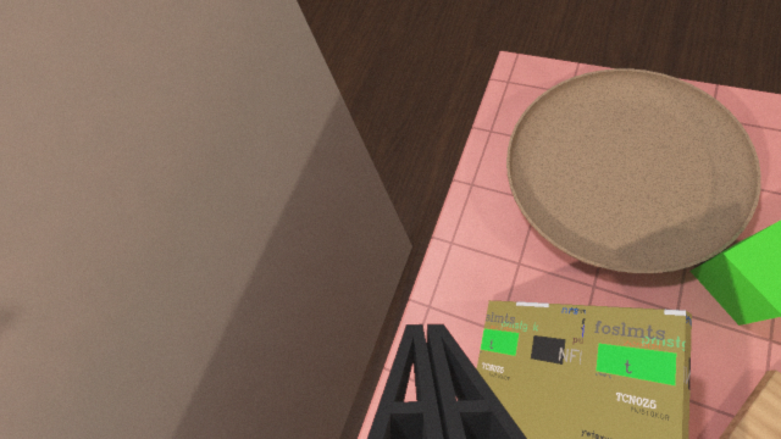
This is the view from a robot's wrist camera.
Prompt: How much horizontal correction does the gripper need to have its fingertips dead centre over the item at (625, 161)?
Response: 20 centimetres.

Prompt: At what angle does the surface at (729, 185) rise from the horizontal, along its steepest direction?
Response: 25 deg.

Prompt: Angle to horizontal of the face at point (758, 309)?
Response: 90 deg.

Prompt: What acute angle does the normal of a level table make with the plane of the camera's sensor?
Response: 66 deg.

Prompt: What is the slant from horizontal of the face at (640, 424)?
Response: 44 deg.

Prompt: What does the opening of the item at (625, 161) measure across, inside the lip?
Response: 17 centimetres.

